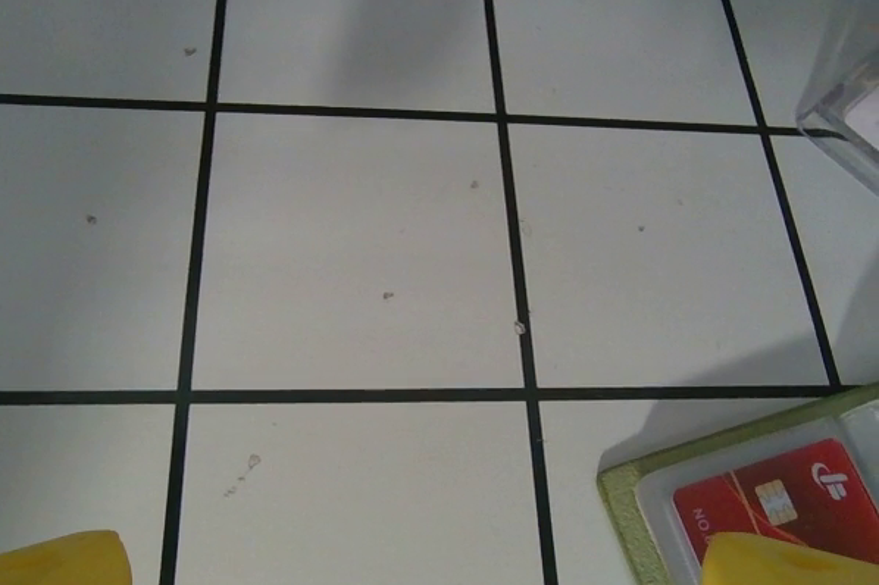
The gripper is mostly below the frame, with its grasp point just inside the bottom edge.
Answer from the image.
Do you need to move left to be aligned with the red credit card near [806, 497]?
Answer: No
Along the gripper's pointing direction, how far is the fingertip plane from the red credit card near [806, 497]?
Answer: 5.5 centimeters from the fingertips.
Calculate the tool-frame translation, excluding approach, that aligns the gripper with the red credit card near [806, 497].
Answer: Shift 10.8 centimeters to the right and 3.4 centimeters down.
